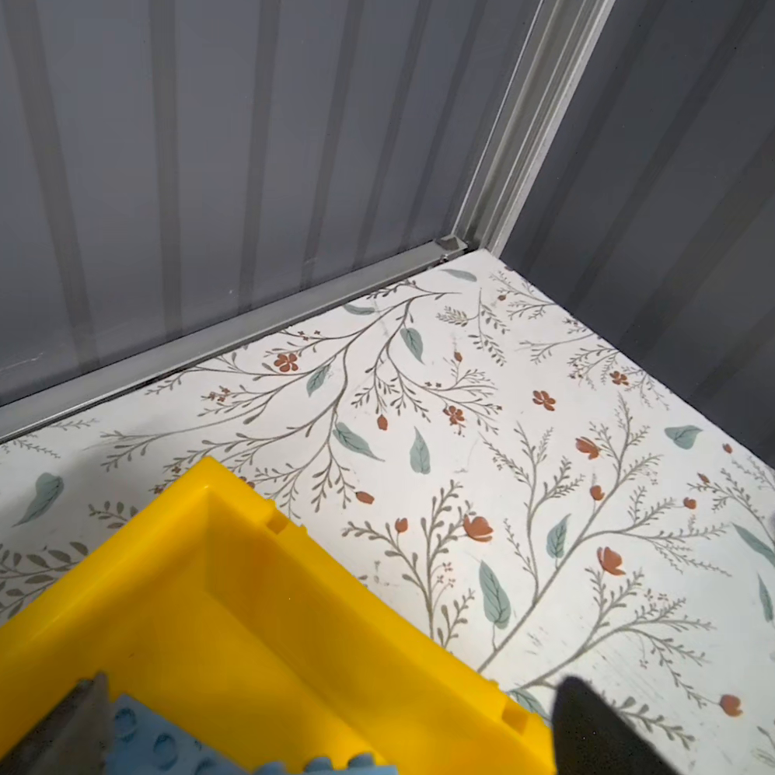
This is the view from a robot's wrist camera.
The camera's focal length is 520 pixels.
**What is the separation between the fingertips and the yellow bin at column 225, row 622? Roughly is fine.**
Roughly 14 centimeters.

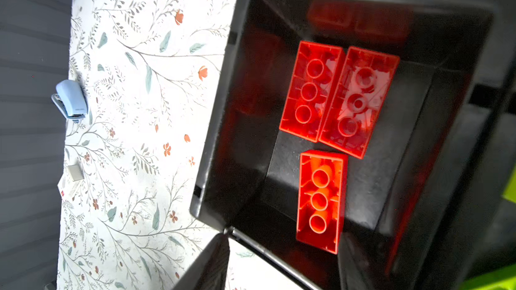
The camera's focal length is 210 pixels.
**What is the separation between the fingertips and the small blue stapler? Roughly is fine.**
Roughly 41 centimeters.

